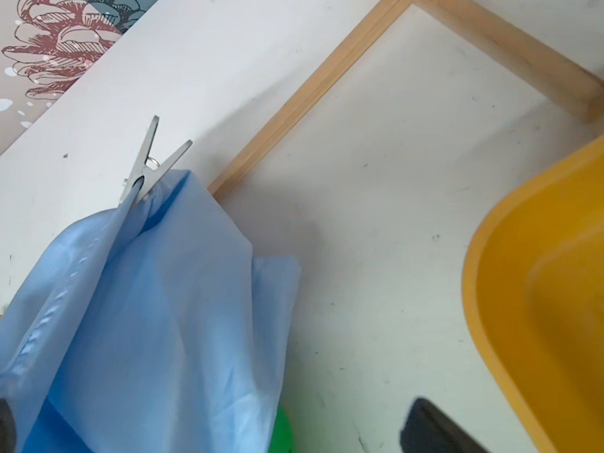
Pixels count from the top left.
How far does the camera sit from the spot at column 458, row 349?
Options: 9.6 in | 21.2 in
9.6 in
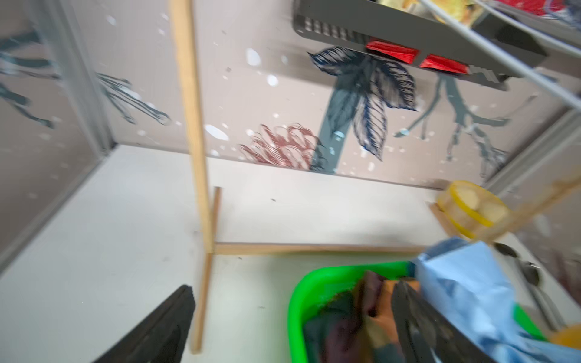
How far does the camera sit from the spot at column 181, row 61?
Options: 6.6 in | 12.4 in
6.6 in
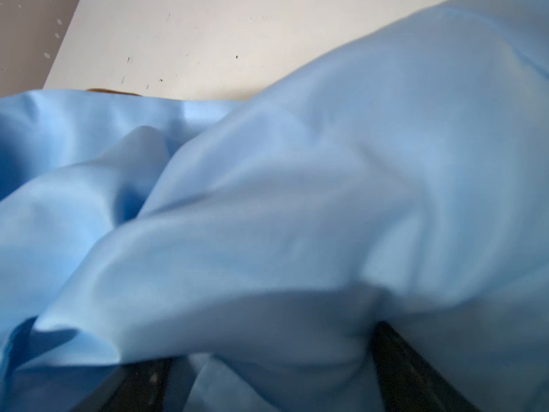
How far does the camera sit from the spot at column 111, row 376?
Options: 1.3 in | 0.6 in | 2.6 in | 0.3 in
2.6 in
